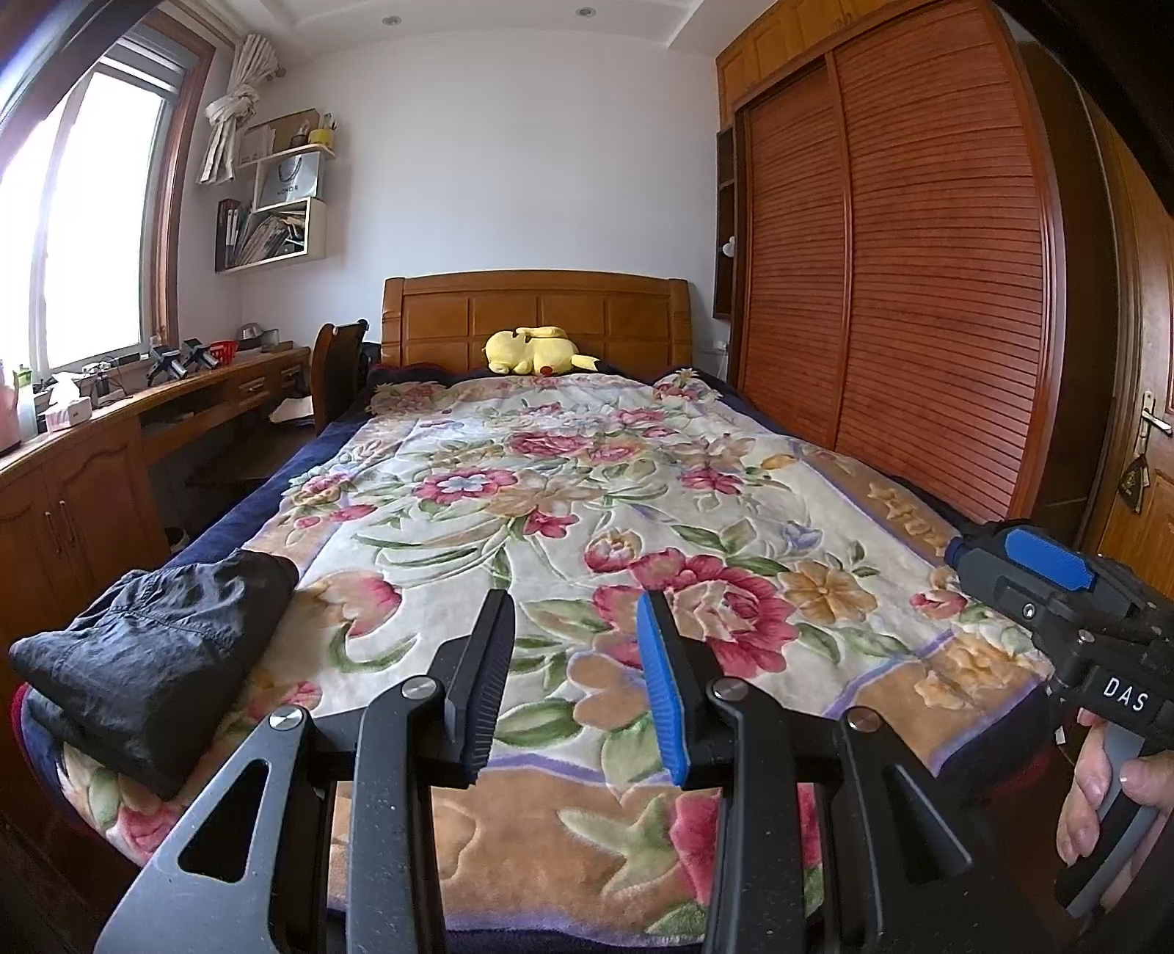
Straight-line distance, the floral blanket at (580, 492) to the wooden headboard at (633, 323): 119.7 centimetres.
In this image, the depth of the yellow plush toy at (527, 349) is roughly 158.5 centimetres.
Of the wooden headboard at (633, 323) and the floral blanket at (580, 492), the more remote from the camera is the wooden headboard.
